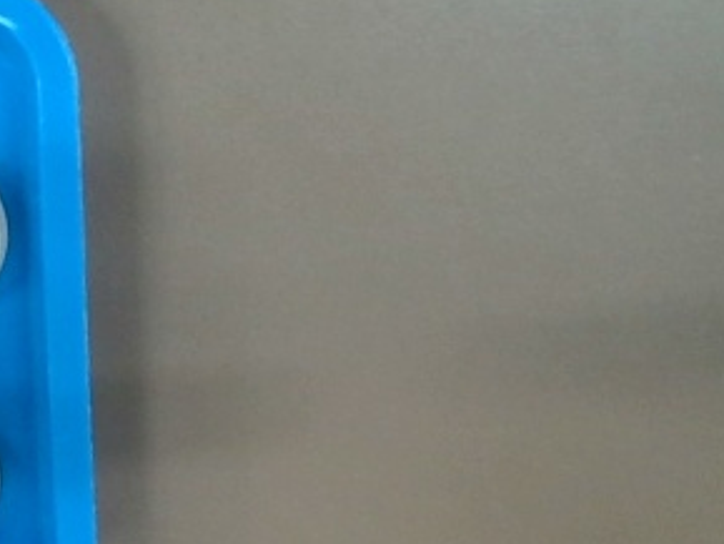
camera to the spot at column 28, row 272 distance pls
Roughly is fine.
Roughly 35 cm.
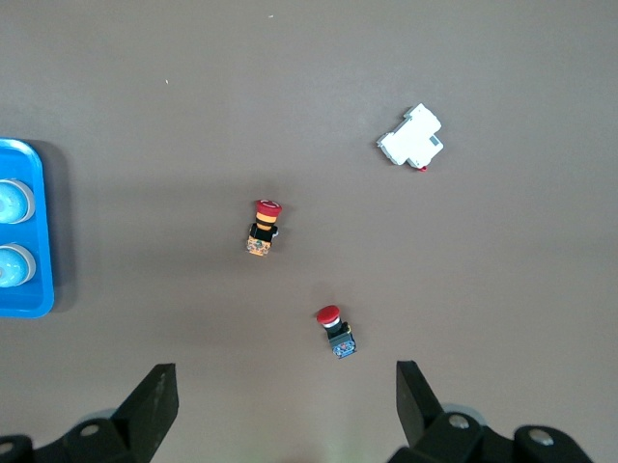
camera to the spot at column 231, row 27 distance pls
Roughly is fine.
Roughly 50 cm.
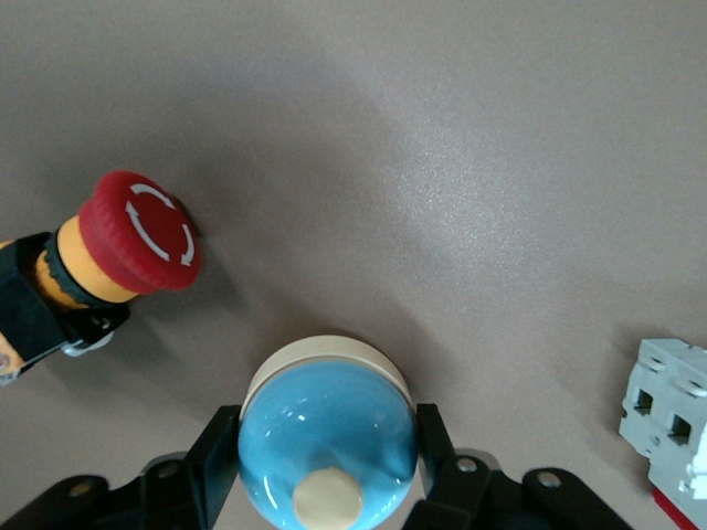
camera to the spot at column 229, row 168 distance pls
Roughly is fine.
Roughly 14 cm.
